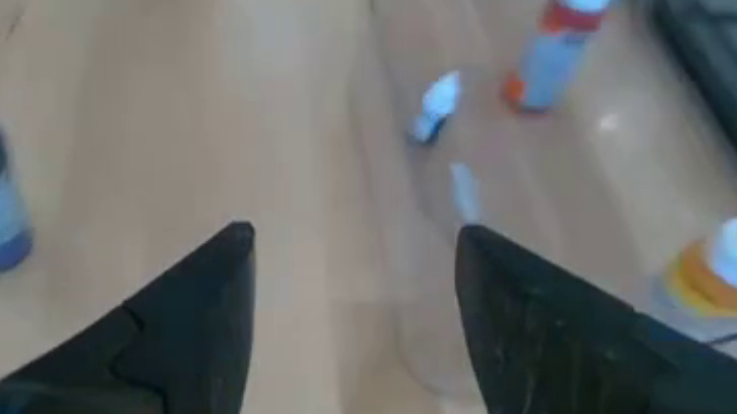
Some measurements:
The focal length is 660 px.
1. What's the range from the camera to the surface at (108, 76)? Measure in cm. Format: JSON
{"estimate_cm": 38.3}
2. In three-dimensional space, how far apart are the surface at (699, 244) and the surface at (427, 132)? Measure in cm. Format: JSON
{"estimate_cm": 15.4}
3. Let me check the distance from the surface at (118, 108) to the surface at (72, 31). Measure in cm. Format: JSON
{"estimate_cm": 7.6}
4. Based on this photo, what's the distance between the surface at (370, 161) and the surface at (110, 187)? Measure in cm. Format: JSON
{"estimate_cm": 14.8}
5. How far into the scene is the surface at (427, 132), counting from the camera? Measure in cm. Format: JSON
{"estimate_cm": 39.7}
